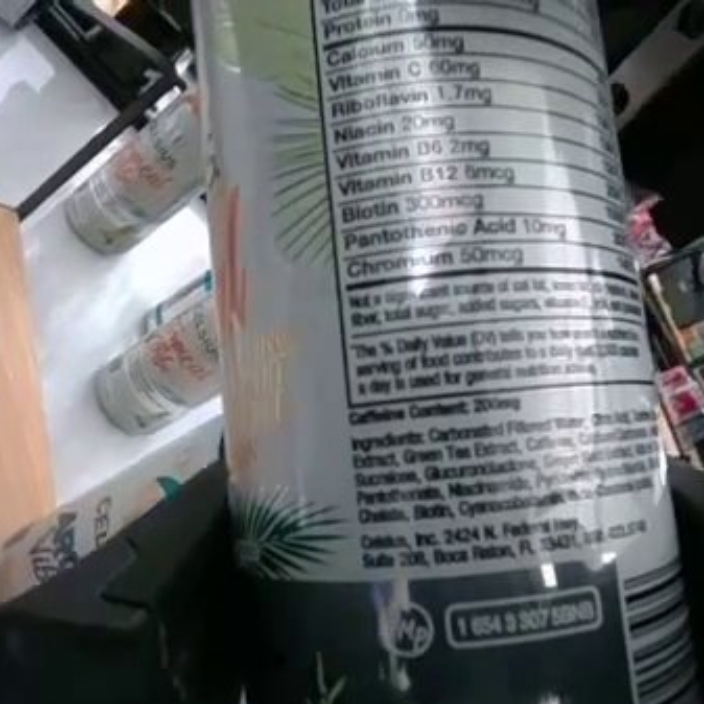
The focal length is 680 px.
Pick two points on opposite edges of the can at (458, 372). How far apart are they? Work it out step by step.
Actual size ≈ 5.0 cm
Endpoints: (224, 390), (651, 359)
Size in the image = sqrt((651 - 224)^2 + (390 - 359)^2) = 428 px
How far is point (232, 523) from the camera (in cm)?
8.1
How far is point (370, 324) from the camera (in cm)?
7.0
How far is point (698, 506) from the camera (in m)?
0.08
